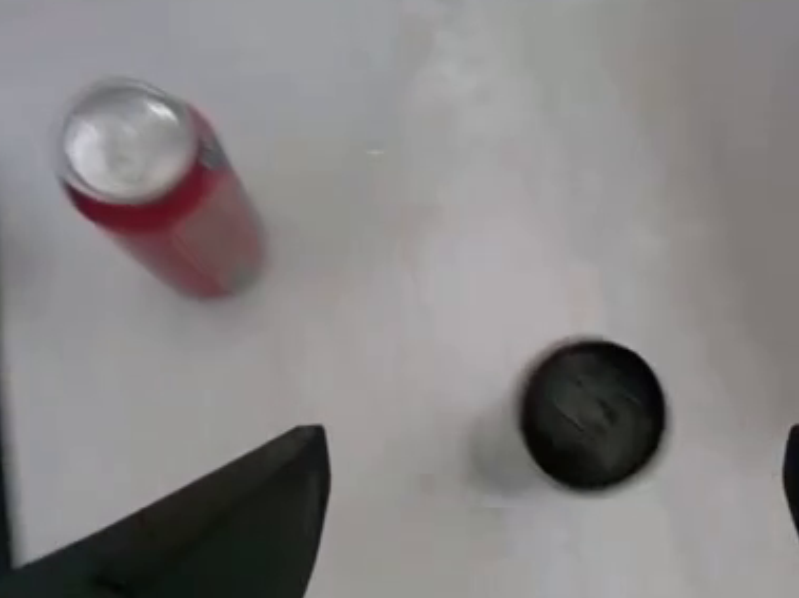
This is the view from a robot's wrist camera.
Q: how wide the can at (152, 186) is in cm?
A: About 6.2 centimetres.
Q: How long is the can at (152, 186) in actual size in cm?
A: About 11.9 centimetres, I think.
